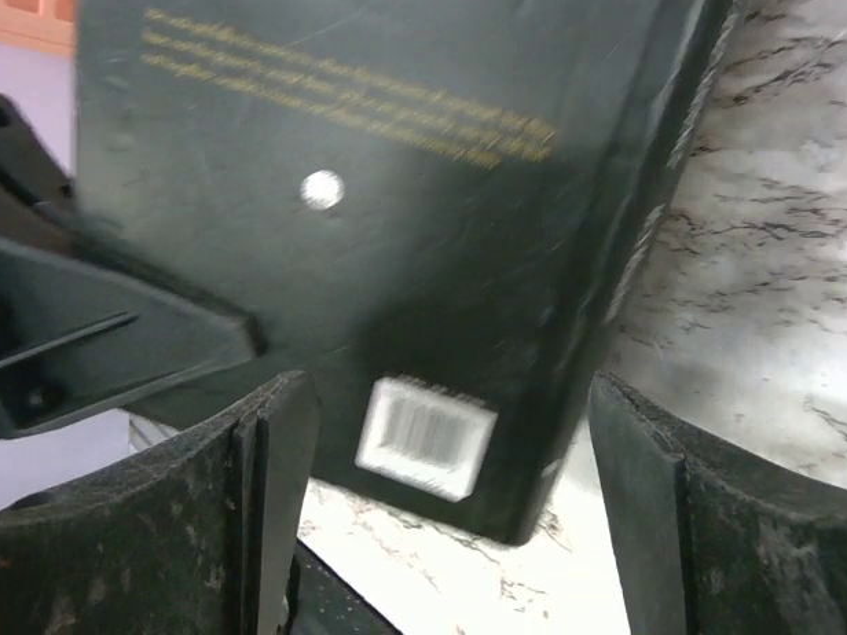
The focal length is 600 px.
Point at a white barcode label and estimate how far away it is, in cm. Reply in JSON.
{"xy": [426, 429], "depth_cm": 17.5}
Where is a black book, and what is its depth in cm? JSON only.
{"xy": [381, 150], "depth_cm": 14.9}
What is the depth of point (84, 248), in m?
0.171
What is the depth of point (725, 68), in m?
0.203
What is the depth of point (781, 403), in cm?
19.4
